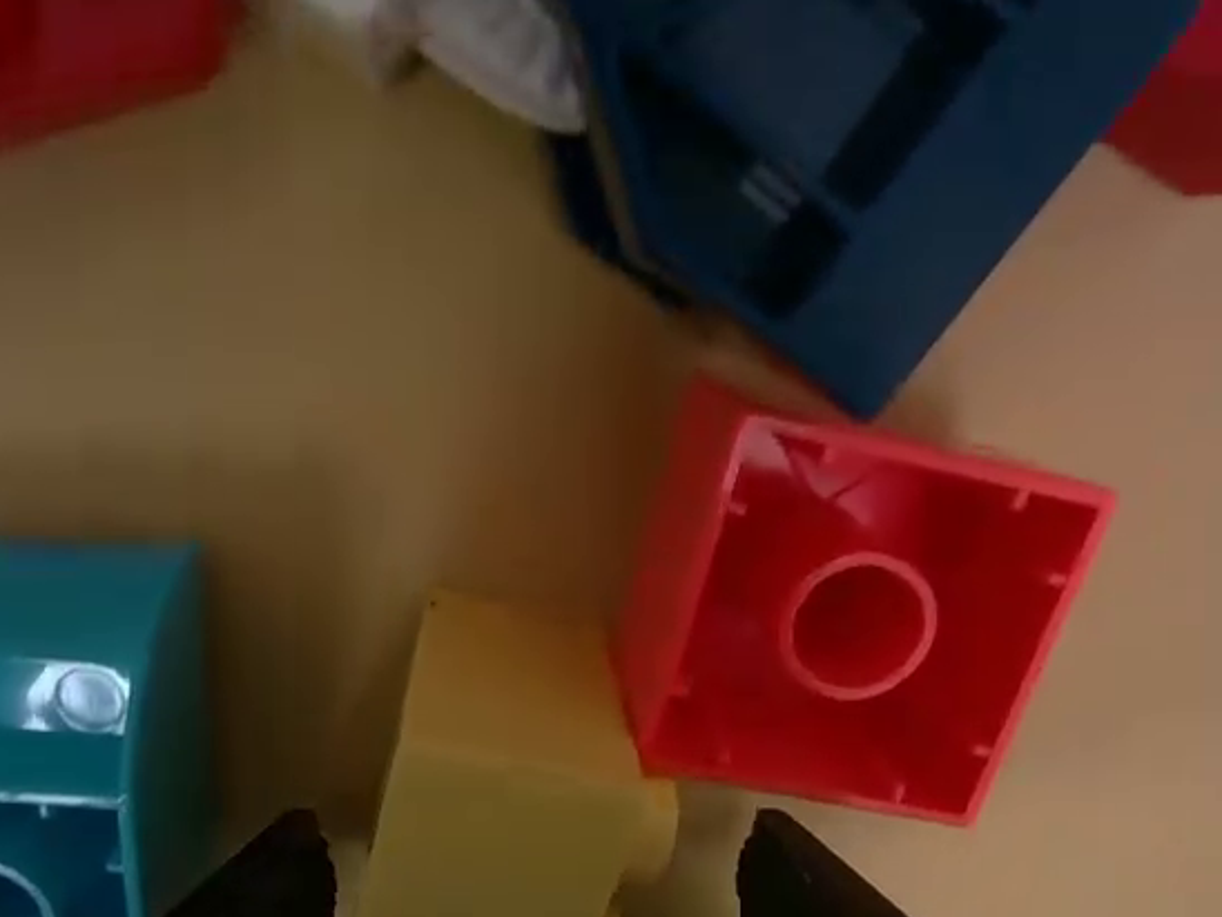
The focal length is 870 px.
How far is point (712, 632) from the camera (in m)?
0.082
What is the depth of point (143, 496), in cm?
9.0
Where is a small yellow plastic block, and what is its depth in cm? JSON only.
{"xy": [520, 813], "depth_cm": 6.7}
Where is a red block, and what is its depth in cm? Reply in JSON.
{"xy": [852, 592], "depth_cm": 7.9}
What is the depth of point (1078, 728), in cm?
9.9
